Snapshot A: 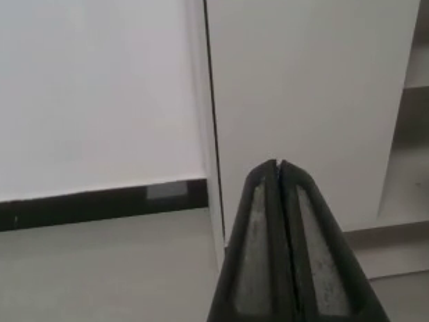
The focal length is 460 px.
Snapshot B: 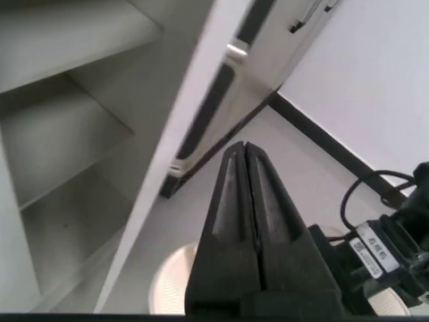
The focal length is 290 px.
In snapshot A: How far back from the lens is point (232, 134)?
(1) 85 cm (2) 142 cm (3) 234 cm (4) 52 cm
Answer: (4)
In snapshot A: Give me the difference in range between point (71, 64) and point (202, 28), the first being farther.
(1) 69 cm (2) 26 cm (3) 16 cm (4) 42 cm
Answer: (2)
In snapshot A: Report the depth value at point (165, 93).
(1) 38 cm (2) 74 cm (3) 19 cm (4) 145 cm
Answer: (2)
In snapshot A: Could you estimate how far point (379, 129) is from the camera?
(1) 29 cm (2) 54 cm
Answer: (2)
